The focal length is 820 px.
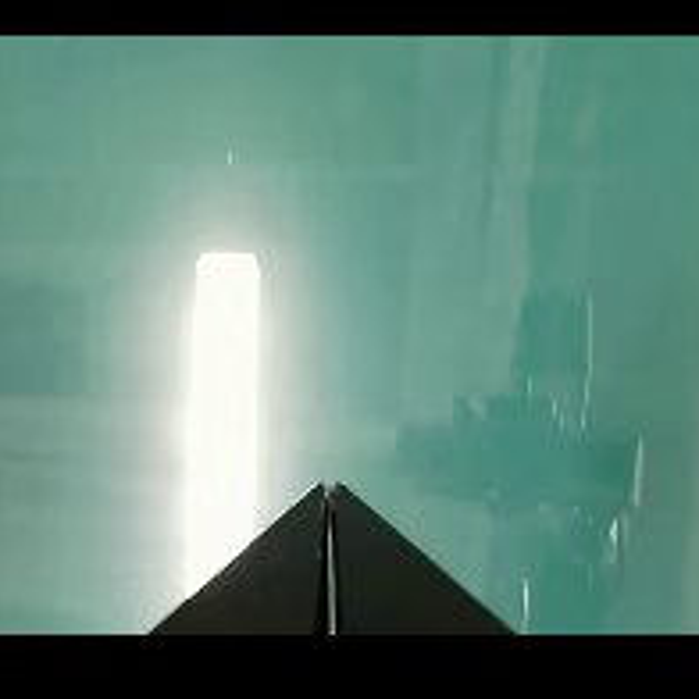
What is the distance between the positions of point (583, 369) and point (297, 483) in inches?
4.31

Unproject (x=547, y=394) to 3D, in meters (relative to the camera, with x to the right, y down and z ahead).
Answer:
(0.068, 0.016, 0.289)

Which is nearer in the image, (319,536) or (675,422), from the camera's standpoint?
(319,536)

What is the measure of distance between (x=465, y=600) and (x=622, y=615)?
20.0 cm

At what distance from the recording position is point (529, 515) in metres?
0.29

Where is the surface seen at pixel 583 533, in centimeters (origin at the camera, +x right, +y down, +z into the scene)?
(8.1, 6.4, 28.9)

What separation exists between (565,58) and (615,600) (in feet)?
0.61

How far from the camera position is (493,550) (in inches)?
11.60

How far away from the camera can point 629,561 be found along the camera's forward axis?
28.7 cm

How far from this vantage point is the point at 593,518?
0.29 m

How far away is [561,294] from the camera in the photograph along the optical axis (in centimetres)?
28.9

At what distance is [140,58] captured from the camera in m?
0.31

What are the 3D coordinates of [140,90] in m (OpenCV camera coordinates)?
(-0.080, -0.099, 0.313)

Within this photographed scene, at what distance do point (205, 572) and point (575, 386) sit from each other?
0.15 metres

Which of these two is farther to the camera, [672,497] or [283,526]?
[672,497]

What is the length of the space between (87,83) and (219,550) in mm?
189

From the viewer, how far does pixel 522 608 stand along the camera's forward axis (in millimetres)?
293

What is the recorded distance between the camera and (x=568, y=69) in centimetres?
28.6

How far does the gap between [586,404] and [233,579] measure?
19.7 centimetres

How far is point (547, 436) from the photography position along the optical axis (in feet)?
0.95

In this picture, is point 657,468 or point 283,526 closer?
point 283,526
